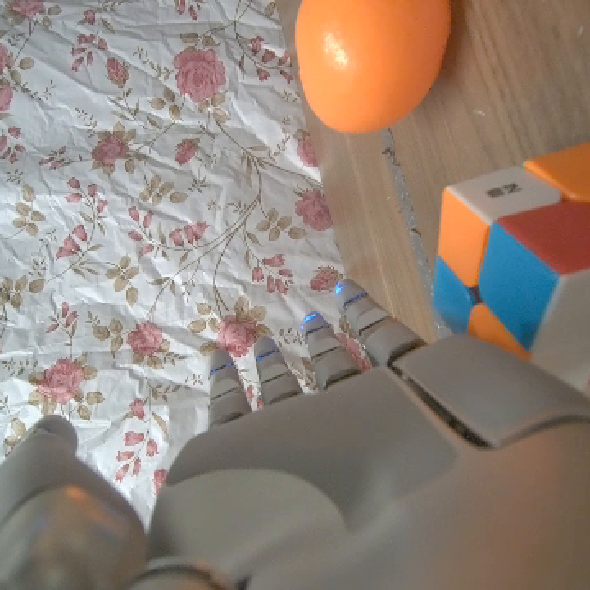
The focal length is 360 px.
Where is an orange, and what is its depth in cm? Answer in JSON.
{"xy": [374, 58], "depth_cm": 15.9}
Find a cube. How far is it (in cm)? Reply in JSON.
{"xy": [587, 253], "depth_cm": 8.8}
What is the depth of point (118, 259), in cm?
53.6
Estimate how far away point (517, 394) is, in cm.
6.4
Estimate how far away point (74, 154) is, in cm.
56.9
